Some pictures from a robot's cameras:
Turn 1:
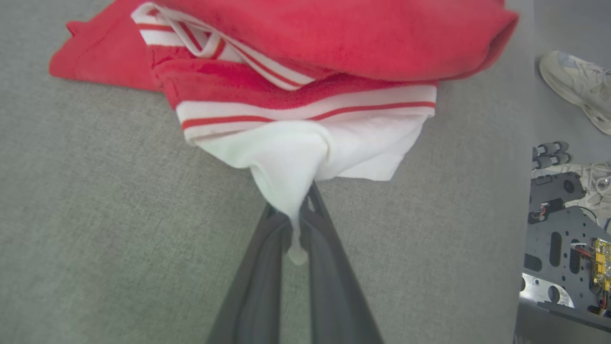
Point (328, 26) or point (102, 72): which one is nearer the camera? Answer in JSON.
{"answer": "point (328, 26)"}

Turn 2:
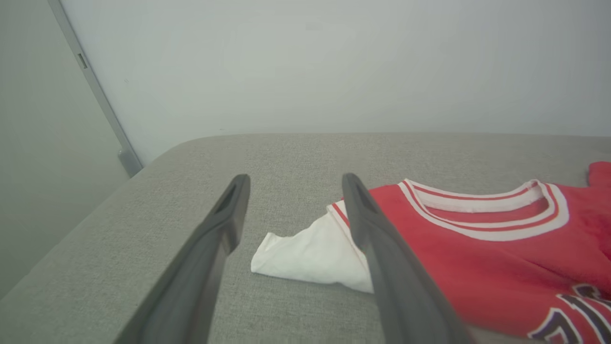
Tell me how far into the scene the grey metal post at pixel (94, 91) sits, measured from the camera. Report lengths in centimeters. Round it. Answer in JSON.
{"answer_cm": 63}

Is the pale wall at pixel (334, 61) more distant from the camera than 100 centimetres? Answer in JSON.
{"answer": false}

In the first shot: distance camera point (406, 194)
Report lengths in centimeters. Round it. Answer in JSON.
{"answer_cm": 16}

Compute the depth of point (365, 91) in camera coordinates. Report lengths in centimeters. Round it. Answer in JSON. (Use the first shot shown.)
{"answer_cm": 14}

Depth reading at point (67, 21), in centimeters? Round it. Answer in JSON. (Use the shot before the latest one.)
{"answer_cm": 17}

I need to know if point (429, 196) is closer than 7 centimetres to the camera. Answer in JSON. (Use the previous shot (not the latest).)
{"answer": false}

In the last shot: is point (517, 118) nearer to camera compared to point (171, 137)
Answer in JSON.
{"answer": true}

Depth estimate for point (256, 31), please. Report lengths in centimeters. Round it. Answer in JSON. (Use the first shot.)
{"answer_cm": 9}

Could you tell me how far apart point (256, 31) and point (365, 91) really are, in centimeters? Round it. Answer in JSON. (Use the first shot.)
{"answer_cm": 7}

